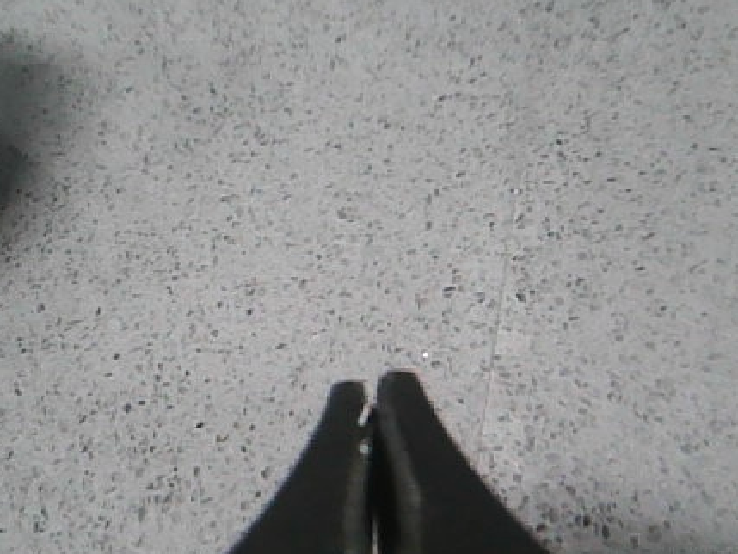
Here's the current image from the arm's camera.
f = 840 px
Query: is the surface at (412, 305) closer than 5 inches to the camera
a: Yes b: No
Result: b: No
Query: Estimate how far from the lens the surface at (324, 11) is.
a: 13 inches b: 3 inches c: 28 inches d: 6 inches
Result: a: 13 inches
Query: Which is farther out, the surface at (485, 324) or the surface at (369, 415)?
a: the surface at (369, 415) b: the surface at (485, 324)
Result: b: the surface at (485, 324)
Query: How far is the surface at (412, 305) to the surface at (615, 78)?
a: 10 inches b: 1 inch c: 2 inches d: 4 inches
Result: d: 4 inches
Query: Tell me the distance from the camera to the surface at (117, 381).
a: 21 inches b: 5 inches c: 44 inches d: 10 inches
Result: d: 10 inches
